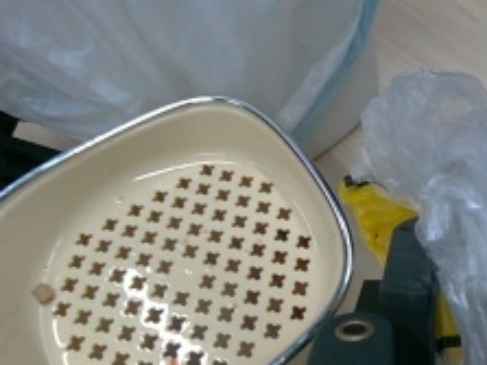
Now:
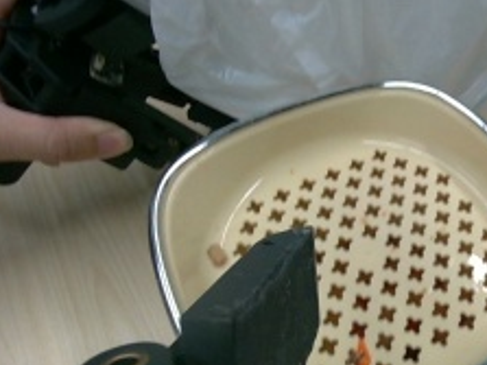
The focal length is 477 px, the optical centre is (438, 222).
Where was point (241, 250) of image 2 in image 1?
[68, 285]
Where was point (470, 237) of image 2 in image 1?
[286, 245]
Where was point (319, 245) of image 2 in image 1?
[141, 272]
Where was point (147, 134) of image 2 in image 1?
[3, 167]
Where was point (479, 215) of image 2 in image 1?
[296, 221]
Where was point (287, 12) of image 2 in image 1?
[60, 49]
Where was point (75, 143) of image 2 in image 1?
out of view
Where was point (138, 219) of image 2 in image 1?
hidden
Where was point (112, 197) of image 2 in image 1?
hidden
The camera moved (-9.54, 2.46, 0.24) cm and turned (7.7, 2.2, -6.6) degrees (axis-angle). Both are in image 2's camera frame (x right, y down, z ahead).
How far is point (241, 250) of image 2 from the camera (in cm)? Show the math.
Match in image 1: (68, 285)
Lens distortion: small
Corrected for the turn = (68, 285) rotated by (-7.7, -2.2, 6.6) degrees = (20, 308)
Parallax in x = 20 - 241 = -221 px
Pixels from centre = 20 - 438 = -418 px
Depth = (focal length * move right - pixels from centre * move ahead) / parallax = (477 * (-9.54) - (-418) * 0.24) / (-221) = (-4550.58 - (-100.32)) / (-221) = -4450.26 / (-221) = 20.1 cm
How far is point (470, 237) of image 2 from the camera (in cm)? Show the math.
Match in image 1: (286, 245)
Lens distortion: small
Corrected for the turn = (286, 245) rotated by (-7.7, -2.2, 6.6) degrees = (258, 291)
Parallax in x = 258 - 470 = -212 px
Pixels from centre = 258 - 438 = -180 px
Depth = (focal length * move right - pixels from centre * move ahead) / parallax = (477 * (-9.54) - (-180) * 0.24) / (-212) = (-4550.58 - (-43.2)) / (-212) = -4507.38 / (-212) = 21.3 cm
